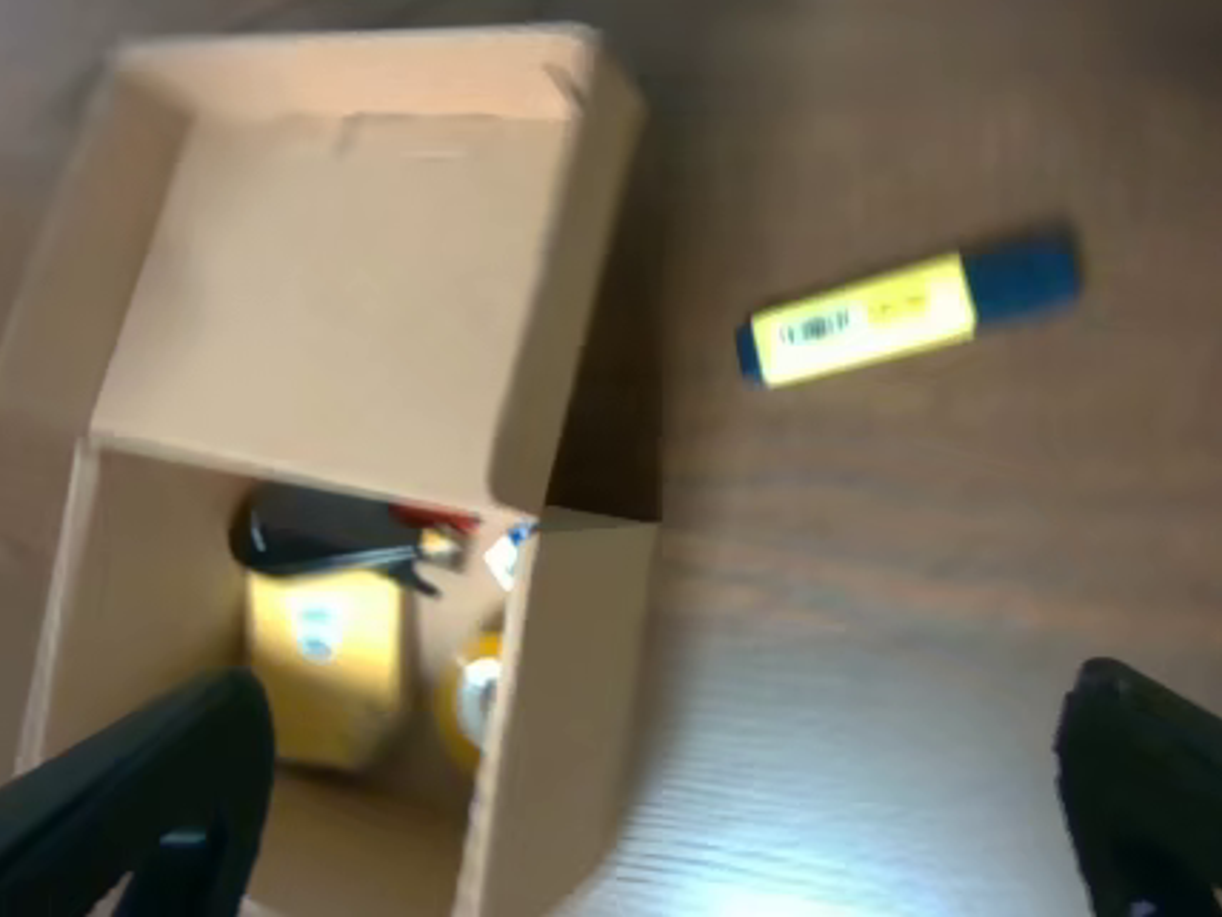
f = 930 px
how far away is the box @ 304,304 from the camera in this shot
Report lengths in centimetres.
31.6 cm
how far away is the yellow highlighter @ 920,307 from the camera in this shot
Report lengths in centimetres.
31.4 cm
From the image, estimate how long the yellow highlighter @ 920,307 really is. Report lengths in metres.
0.115 m
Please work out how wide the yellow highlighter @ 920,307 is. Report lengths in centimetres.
2.9 cm
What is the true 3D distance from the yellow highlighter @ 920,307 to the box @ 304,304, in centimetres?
21.0 cm
